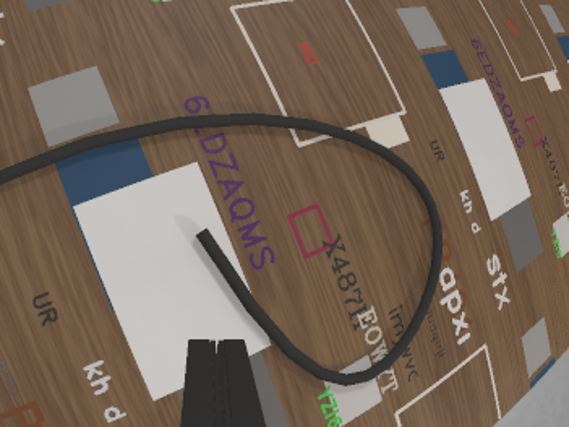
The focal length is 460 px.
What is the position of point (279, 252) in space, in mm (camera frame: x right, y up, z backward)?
(-2, -19, -220)

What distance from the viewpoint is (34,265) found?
17.1 centimetres

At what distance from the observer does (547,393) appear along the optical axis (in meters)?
1.67

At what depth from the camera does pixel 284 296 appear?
217 mm

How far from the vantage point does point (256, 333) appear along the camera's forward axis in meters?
0.21

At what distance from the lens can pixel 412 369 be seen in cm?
24.4

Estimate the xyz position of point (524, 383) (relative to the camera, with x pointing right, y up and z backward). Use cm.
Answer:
(18.2, -11.5, -28.9)

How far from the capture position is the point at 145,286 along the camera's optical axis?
0.19 m

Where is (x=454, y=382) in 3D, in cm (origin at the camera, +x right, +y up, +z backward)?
(11.0, -9.9, -25.7)

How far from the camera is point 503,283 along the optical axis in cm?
29.0

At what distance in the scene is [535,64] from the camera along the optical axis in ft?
1.21

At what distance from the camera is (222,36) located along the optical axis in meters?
0.23
